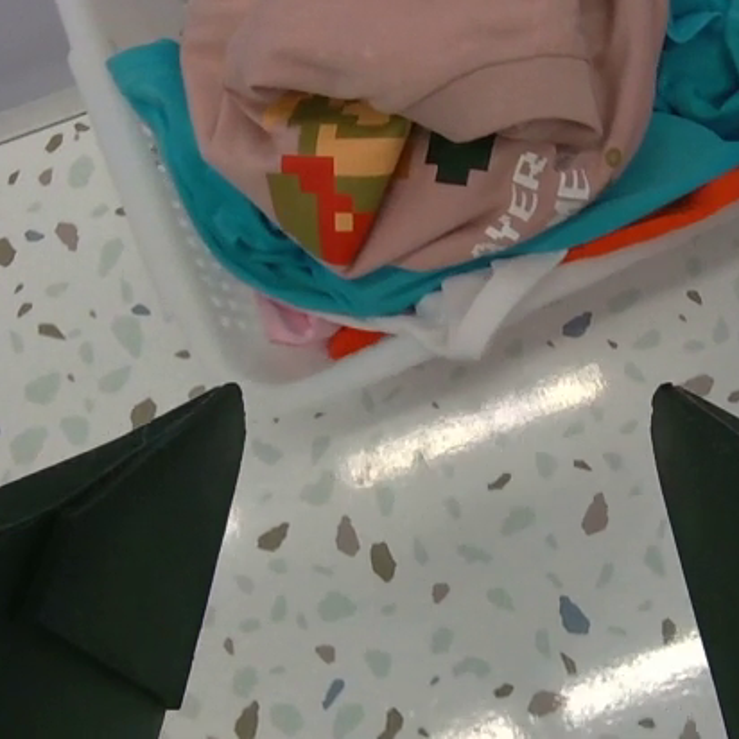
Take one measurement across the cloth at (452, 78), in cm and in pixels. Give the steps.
True size ≈ 19.3 cm
Edges: (185, 78), (653, 78)
Apparent size = 653 - 185 = 468 px
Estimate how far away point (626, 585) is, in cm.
36.7
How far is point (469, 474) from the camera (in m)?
0.382
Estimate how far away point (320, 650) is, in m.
0.366
